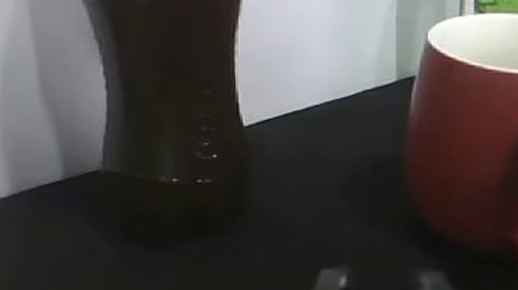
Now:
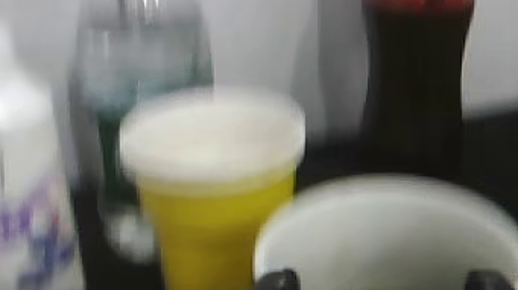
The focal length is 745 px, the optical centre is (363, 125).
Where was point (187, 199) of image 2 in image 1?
out of view
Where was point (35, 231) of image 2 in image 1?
out of view
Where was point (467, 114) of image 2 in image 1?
[254, 121]
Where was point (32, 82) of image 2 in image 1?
out of view
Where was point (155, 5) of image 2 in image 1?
out of view
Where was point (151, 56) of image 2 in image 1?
out of view
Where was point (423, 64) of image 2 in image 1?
[178, 58]
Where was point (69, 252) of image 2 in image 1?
out of view
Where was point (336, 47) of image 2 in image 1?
[62, 47]
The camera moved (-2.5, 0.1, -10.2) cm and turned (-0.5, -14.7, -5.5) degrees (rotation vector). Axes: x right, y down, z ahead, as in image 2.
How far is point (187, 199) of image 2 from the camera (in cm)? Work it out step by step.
Same point in image 1: out of view, so can't triangulate
Depth ≈ 27.7 cm
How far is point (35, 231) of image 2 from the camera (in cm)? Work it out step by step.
Same point in image 1: out of view, so can't triangulate
Depth ≈ 30.8 cm
